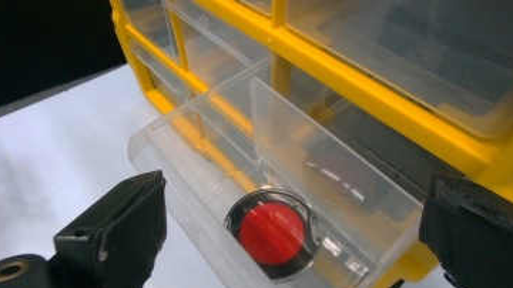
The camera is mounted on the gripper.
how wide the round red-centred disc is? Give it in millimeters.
39 mm
